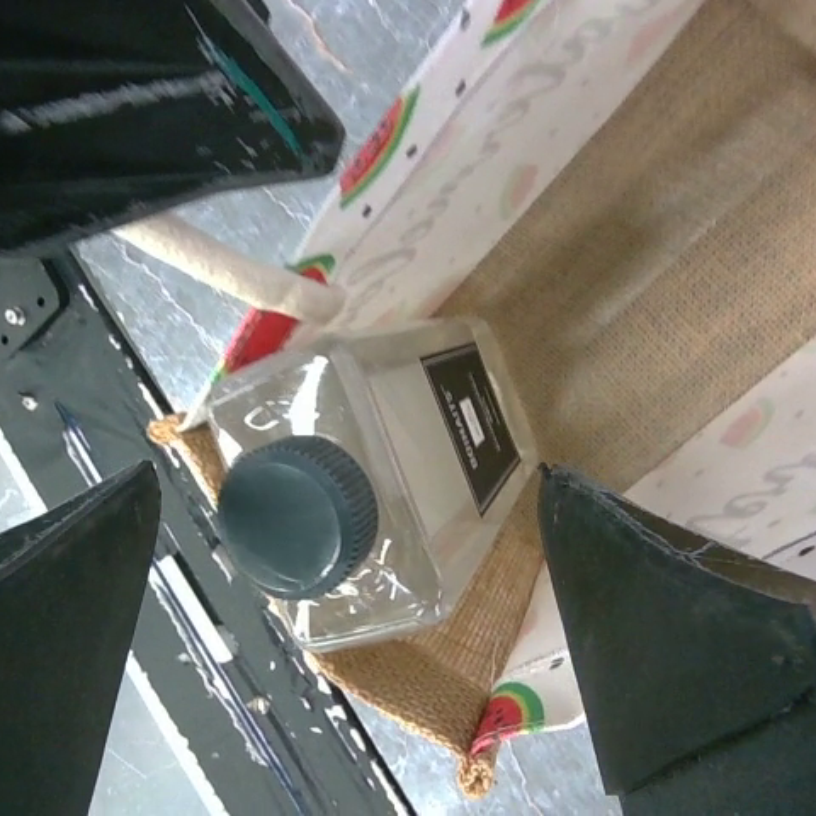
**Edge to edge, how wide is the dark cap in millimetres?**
36 mm

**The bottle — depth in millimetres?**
151 mm

